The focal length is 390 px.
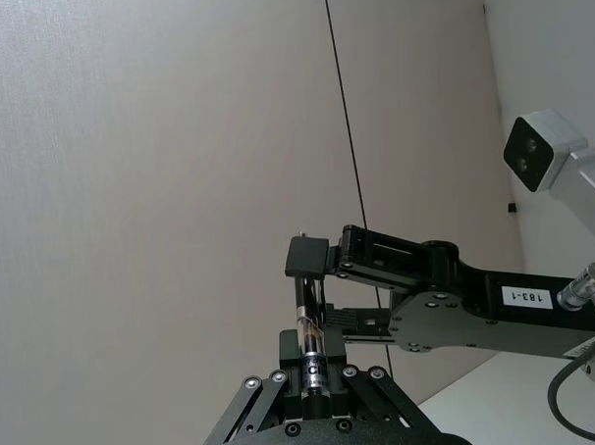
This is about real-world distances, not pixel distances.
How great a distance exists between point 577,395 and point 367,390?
25.04 inches

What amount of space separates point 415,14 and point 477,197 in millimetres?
344

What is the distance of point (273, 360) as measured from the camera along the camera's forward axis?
467 millimetres

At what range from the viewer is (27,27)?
346 millimetres

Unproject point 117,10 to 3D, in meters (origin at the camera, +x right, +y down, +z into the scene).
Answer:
(-0.186, -0.219, 0.388)

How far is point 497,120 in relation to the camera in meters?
0.766

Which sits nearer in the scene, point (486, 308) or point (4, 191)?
point (486, 308)

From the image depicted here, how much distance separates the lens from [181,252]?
414 millimetres

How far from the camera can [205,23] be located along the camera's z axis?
0.439m

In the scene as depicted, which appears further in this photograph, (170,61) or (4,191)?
(170,61)

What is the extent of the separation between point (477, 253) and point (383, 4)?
18.14 inches

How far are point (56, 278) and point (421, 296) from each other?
1.076 ft

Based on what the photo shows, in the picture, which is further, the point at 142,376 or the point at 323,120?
the point at 323,120

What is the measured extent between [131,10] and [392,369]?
1.862ft

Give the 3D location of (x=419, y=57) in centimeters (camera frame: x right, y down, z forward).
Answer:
(20.7, -28.0, 64.4)

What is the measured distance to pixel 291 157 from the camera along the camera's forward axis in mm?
495

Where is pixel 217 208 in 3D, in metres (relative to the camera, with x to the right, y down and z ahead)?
(-0.091, -0.016, 0.439)

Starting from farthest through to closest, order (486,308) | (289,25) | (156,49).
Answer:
(289,25), (156,49), (486,308)

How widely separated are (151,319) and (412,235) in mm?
405

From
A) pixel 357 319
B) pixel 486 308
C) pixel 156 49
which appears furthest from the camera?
pixel 156 49

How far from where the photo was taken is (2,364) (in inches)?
12.89

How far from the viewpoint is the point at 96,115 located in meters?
0.375

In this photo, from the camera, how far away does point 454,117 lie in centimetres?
68.9
